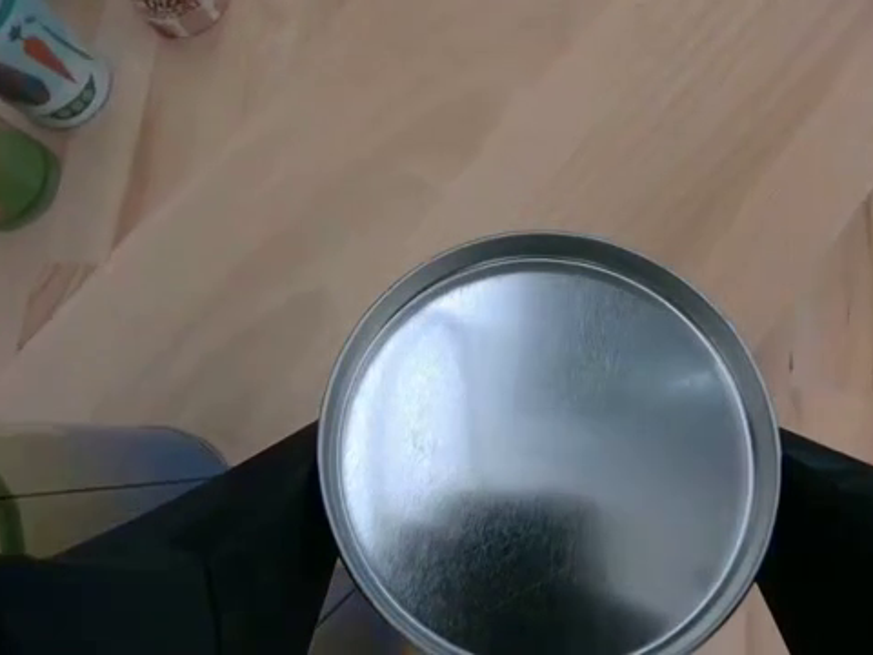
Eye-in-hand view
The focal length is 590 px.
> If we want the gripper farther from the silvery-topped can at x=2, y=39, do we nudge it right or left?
Right
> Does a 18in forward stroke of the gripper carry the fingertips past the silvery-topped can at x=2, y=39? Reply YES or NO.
YES
